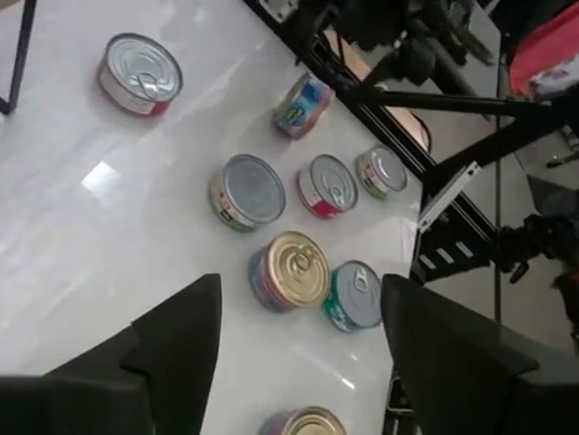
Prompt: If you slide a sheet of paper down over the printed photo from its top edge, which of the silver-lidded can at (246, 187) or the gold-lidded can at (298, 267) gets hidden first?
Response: the silver-lidded can

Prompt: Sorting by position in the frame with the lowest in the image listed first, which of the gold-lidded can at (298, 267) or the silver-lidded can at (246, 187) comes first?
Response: the gold-lidded can

